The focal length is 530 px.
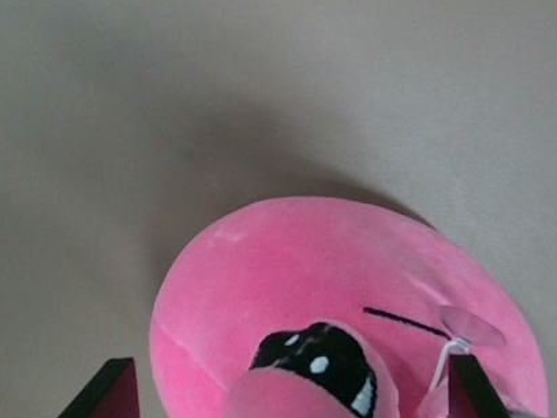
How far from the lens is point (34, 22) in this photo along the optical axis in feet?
0.987

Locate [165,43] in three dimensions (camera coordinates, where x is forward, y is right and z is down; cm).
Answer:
(29.5, -6.2, -9.3)

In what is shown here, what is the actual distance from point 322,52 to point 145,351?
0.202 metres

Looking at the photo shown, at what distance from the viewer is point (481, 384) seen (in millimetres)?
127

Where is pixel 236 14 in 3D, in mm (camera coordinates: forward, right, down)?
(289, -23, -108)

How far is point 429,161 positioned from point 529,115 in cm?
6.2

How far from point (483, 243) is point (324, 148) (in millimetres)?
107

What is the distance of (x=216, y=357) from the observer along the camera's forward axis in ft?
0.715

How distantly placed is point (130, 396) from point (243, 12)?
21.0 centimetres

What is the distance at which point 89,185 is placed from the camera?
12.31 inches

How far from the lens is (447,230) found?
29.6cm

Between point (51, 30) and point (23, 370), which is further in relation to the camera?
point (23, 370)

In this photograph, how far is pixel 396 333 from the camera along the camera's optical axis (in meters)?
0.206

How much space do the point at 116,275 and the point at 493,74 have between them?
0.244 metres

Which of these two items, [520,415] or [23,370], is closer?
[520,415]

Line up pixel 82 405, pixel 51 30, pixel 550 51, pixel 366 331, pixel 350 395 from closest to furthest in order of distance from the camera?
1. pixel 82 405
2. pixel 350 395
3. pixel 366 331
4. pixel 550 51
5. pixel 51 30

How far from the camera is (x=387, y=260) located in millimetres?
231

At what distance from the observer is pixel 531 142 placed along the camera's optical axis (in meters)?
0.283

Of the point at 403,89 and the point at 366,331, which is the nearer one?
the point at 366,331

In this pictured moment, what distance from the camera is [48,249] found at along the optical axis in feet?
1.054

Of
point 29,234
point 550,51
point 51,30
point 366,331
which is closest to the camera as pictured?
point 366,331

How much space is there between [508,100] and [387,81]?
69mm

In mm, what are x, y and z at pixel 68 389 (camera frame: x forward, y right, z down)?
(334, -124, 107)
